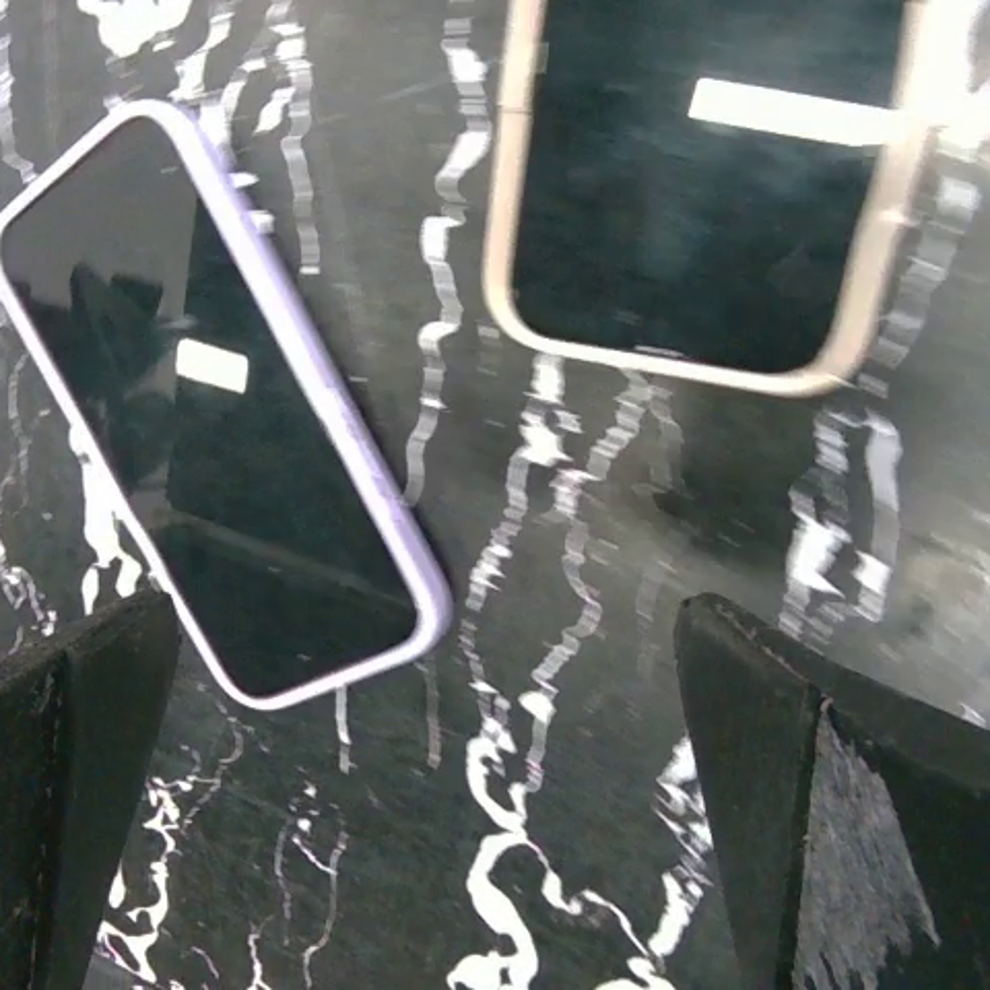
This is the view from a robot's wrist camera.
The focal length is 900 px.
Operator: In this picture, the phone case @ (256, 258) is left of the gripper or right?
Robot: left
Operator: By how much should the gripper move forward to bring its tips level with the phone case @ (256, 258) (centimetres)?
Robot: 10.3
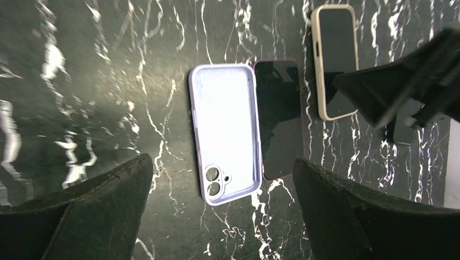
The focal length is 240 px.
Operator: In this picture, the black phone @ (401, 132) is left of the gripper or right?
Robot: right
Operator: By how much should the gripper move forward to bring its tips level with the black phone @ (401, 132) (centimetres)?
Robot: 18.1
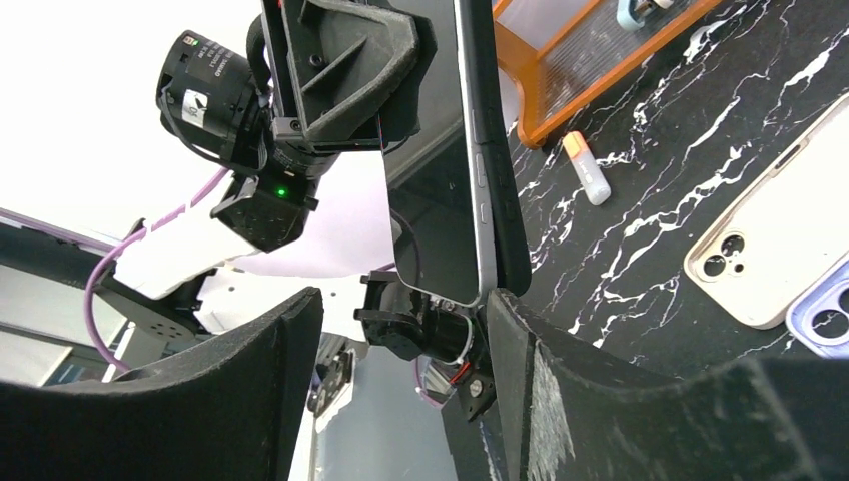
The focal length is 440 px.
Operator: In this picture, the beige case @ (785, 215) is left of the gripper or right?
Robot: right
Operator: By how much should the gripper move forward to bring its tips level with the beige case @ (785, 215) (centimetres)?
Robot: 10.7
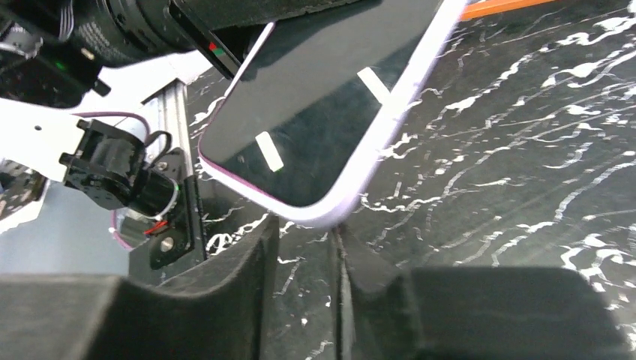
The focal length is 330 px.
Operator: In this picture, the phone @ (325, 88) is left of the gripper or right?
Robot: right
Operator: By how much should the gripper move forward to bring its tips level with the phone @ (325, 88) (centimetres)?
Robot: 1.9
